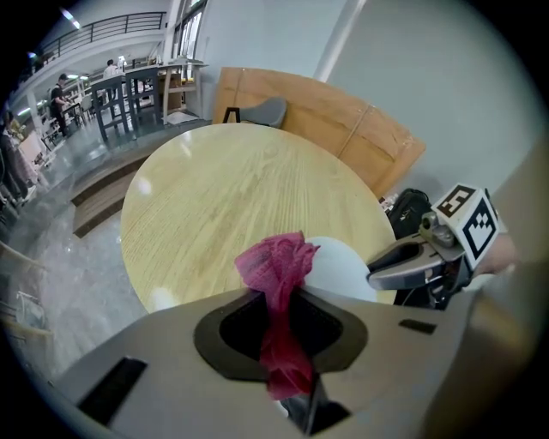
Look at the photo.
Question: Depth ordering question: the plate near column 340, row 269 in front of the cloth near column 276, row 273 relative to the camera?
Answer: nope

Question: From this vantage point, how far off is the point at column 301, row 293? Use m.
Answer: 0.082 m

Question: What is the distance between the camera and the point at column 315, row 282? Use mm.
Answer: 146 mm

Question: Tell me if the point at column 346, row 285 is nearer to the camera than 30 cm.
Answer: yep

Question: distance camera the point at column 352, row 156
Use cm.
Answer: 71.8 cm

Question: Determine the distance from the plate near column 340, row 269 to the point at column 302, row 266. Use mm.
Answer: 103 mm

